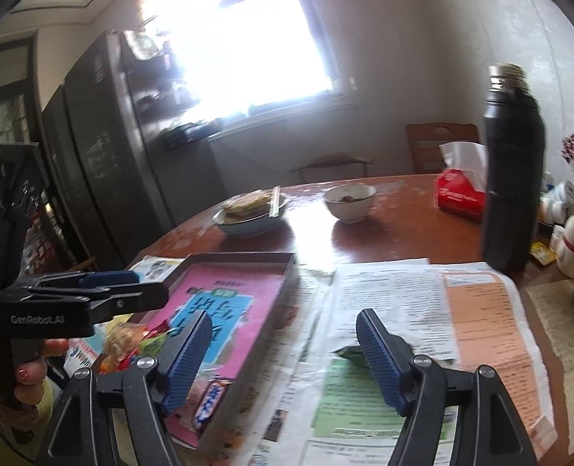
Point <220, 377> has a depth from the camera of 0.211 m.
Going straight from point <270, 182> to point <361, 331> covers 1.442 m.
Taking depth into account, point <473, 339> and point <220, 377> are 0.281 m apart.
The depth at point <150, 227> is 1.011 m.
The estimated depth of point <473, 339> from the camera is 0.191 m.
